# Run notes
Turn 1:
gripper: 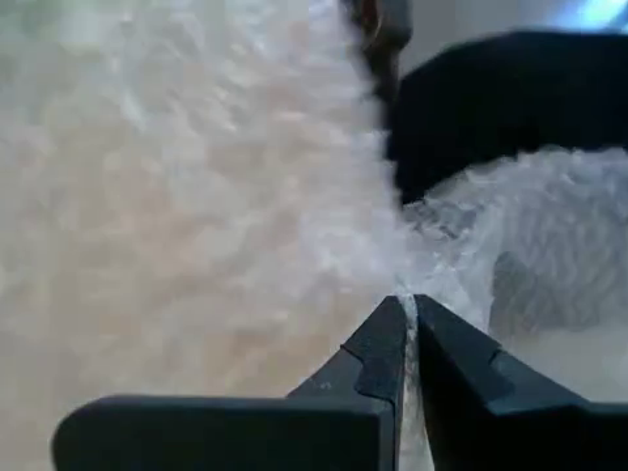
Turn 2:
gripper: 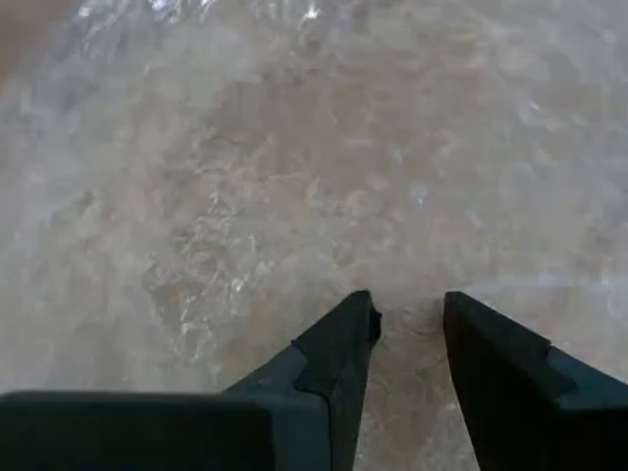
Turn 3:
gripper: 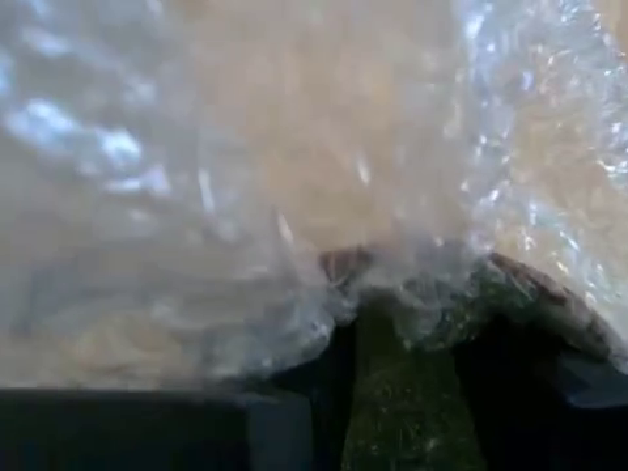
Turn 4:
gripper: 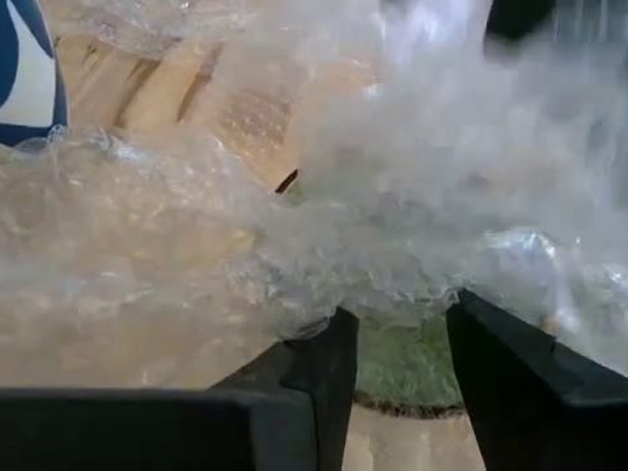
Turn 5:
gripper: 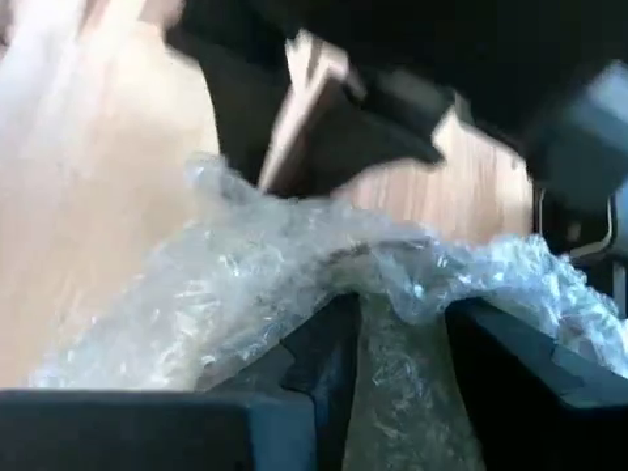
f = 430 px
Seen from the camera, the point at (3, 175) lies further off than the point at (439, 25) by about 12.6 cm.
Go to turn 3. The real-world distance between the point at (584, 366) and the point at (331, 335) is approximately 4.2 cm.
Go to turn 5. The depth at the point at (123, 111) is 20.7 cm.
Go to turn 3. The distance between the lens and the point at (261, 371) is 6.7 cm.
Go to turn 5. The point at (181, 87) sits 21.7 cm from the camera.
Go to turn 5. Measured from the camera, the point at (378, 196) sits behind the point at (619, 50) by 15.8 cm.
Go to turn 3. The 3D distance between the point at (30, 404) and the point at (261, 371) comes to 3.3 cm.
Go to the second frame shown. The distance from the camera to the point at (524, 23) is 11.1 cm.
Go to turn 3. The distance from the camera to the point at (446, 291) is 8.6 cm.
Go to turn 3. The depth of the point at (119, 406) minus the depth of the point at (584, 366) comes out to -2.2 cm.
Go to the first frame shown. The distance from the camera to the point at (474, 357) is 6.6 cm.
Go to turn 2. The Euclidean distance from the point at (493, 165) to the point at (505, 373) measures 6.1 cm.
